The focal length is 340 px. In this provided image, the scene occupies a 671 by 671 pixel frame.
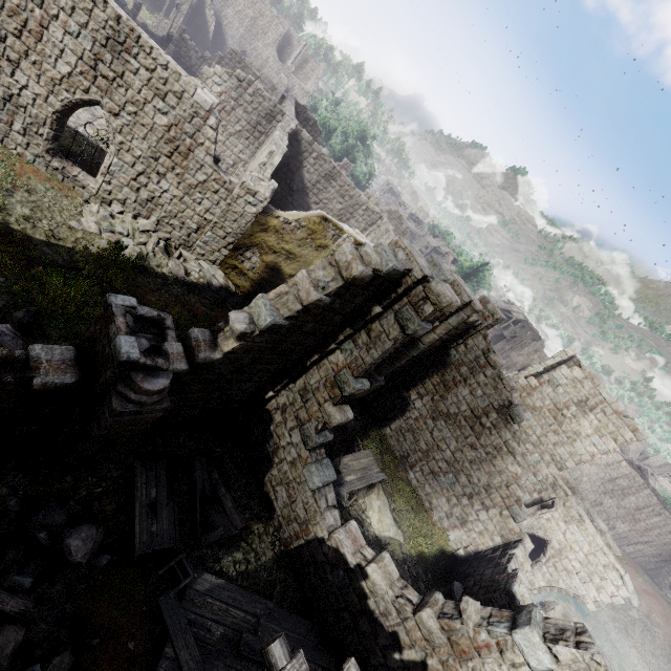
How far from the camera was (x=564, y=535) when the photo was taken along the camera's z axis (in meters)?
17.8

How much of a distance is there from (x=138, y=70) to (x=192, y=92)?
5.67 ft

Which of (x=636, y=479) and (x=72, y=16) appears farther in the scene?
(x=636, y=479)

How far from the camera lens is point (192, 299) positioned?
570 inches

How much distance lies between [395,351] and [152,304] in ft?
30.7

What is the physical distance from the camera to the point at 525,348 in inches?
2191

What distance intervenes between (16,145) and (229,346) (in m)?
13.1

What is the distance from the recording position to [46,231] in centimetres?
1141

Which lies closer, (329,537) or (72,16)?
(329,537)

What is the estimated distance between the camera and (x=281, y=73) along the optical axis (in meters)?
59.7

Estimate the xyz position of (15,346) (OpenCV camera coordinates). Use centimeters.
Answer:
(-760, 26, 796)

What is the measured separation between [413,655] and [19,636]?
763 centimetres

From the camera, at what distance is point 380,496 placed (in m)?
14.1

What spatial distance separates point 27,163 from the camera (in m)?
12.8

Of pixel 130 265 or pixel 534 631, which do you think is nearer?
pixel 534 631

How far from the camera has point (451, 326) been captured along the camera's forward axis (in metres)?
12.3

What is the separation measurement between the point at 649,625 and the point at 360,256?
1943 inches

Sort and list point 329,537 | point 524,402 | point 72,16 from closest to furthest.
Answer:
point 329,537
point 72,16
point 524,402

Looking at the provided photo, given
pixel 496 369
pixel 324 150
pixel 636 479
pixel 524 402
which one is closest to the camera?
pixel 496 369

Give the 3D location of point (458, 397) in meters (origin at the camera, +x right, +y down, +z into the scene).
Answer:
(6.01, 3.04, 16.38)

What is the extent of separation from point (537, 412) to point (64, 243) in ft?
75.7

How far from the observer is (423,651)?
7.58m

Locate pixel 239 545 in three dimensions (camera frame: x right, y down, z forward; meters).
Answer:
(-2.62, 5.75, 9.17)
